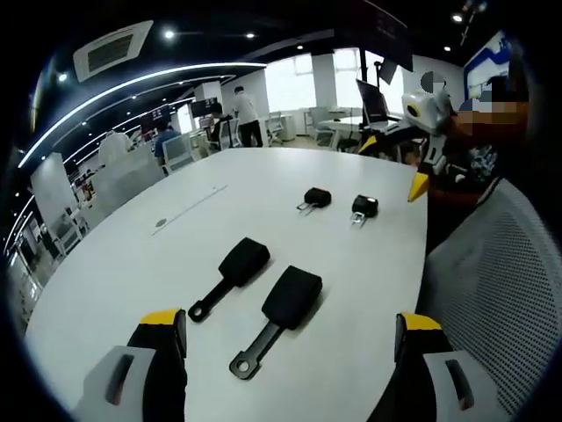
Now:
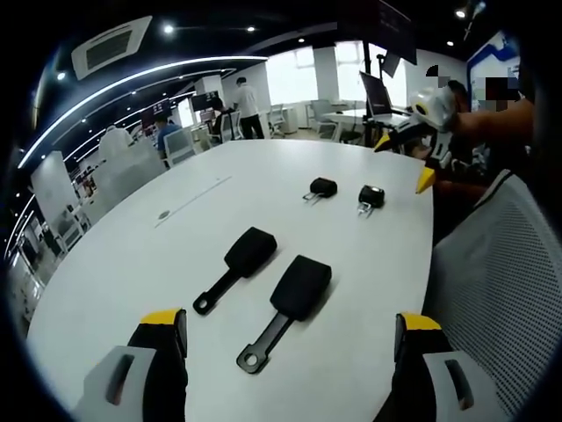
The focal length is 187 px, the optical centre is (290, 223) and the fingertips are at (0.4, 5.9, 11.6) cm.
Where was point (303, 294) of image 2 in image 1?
[294, 304]
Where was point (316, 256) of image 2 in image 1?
[307, 267]
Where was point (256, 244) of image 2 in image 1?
[250, 255]
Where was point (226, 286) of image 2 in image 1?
[220, 295]
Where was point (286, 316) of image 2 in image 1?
[277, 325]
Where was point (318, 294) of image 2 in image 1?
[308, 303]
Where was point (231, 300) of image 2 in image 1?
[224, 308]
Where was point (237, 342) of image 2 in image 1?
[230, 349]
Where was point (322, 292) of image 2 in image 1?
[313, 302]
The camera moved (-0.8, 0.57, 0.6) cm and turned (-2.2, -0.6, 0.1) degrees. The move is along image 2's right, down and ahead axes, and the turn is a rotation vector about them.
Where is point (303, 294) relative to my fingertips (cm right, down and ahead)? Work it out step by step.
Match in image 1: (294, 304)
Lens distortion: small
Corrected for the turn = (294, 304) rotated by (2.2, 0.6, -0.1) degrees = (296, 296)
Disparity in x = 296 - 303 = -7 px, too small to triangulate
Depth ~ 19.3 cm
Right of the camera ~ 1.4 cm
Down from the camera ~ 7.7 cm
From the fingertips = (right, down, depth) - fingertips = (1.4, 7.7, 19.3) - (0.4, 5.9, 11.6) = (1.0, 1.8, 7.7) cm
Between the fingers? no
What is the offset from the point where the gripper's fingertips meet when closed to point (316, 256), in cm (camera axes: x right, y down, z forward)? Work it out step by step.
Match in image 1: (307, 267)
Lens distortion: small
Corrected for the turn = (307, 267) rotated by (2.2, 0.6, -0.1) degrees = (309, 259)
Disparity in x = 309 - 316 = -7 px, too small to triangulate
Depth ~ 26.9 cm
Right of the camera = (x - centre x) * depth / focal length = (316 - 290) * 26.9 / 187 = 3.7 cm
Down from the camera = (y - centre y) * depth / focal length = (256 - 223) * 26.9 / 187 = 4.7 cm
From the fingertips = (right, down, depth) - fingertips = (3.7, 4.7, 26.9) - (0.4, 5.9, 11.6) = (3.3, -1.2, 15.3) cm
Between the fingers? no
